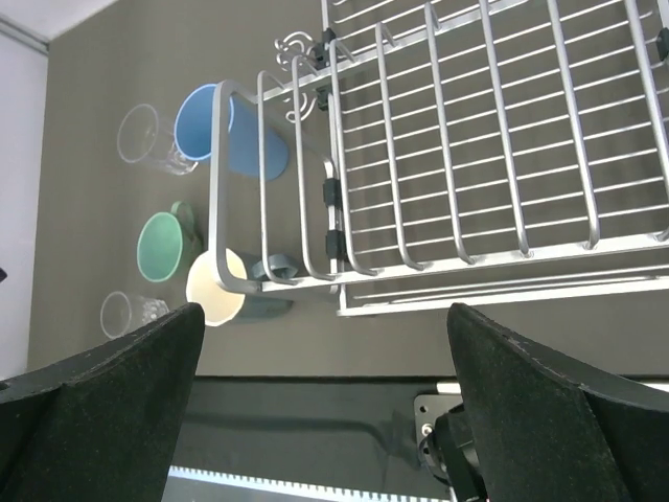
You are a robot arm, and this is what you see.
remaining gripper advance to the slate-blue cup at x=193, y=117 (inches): 14.0
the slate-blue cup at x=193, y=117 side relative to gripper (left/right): left
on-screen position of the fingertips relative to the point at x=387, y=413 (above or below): above
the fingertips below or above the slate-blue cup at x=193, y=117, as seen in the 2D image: below
